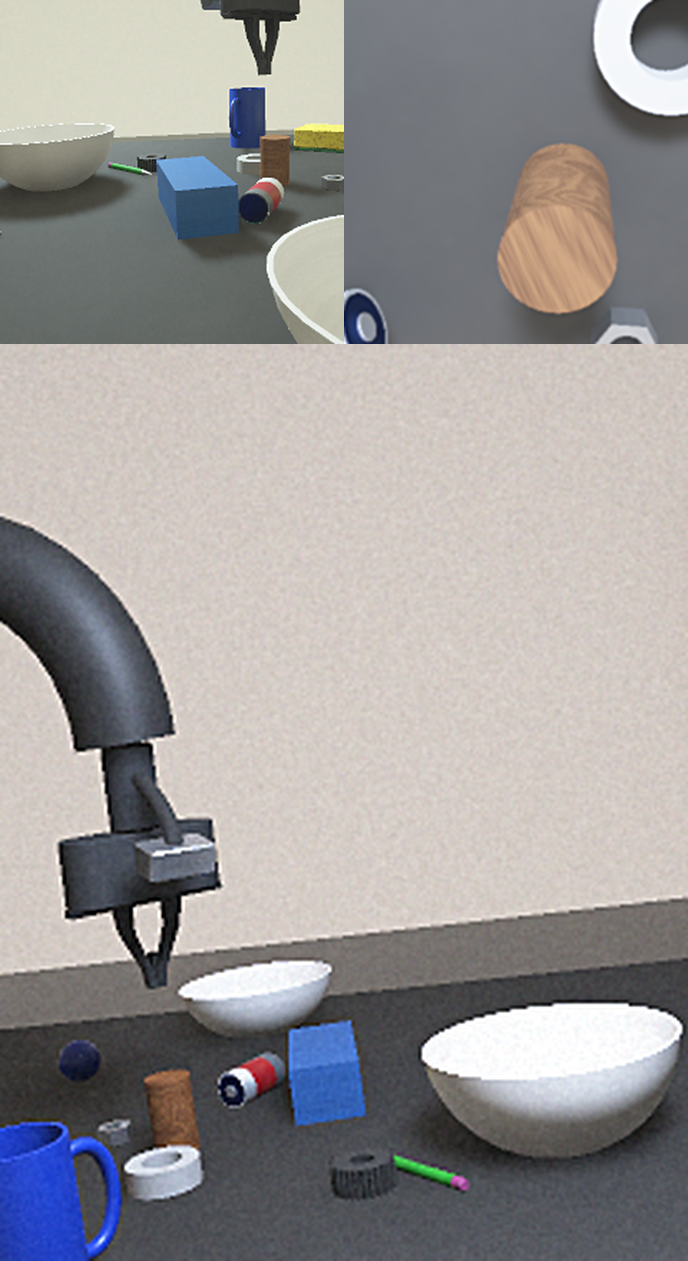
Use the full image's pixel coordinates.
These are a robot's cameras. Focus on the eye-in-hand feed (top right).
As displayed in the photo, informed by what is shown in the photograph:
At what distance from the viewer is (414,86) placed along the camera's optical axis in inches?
9.54

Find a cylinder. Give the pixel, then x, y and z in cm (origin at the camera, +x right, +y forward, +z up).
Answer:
(560, 231), at (1.4, 19.0, -1.8)

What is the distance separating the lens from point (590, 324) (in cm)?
27.3

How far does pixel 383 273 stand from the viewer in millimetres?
274

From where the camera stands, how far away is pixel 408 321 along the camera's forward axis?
281mm

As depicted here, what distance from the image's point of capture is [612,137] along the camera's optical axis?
0.24 meters

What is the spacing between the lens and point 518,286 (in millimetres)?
198
